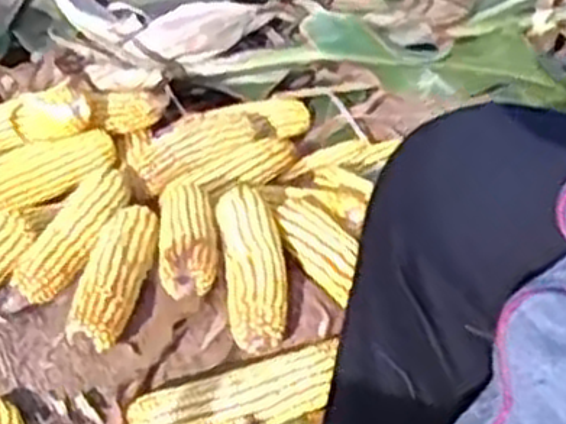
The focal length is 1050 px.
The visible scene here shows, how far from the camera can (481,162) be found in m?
0.475

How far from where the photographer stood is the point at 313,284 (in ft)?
3.234

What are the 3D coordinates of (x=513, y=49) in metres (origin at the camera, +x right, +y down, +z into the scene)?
(0.250, -0.180, 1.228)

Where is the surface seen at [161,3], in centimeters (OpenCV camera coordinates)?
(-16.8, -28.9, 144.7)

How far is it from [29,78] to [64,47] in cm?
8.9

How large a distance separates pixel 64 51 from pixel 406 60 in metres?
0.434

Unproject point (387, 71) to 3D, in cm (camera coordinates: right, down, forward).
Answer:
(12.4, -17.3, 133.6)

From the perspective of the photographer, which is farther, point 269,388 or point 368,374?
point 269,388

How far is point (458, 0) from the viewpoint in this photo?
1515 millimetres

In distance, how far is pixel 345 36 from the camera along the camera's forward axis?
4.346ft

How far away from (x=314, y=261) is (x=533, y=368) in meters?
0.615

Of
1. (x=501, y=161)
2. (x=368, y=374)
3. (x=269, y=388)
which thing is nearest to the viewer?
(x=501, y=161)

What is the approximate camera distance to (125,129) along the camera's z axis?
1223 millimetres

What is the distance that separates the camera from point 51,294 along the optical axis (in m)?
0.977

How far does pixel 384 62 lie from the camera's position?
1341mm

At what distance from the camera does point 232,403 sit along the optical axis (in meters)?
0.869

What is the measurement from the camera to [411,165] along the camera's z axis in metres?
0.491

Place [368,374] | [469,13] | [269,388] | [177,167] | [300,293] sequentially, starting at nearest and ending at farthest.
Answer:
[368,374] → [269,388] → [300,293] → [177,167] → [469,13]

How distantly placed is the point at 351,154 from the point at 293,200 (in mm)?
316

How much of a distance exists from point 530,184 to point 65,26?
1079 millimetres

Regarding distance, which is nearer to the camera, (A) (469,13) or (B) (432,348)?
(B) (432,348)

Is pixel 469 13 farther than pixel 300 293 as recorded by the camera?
Yes

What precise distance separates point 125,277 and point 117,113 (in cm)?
35.0
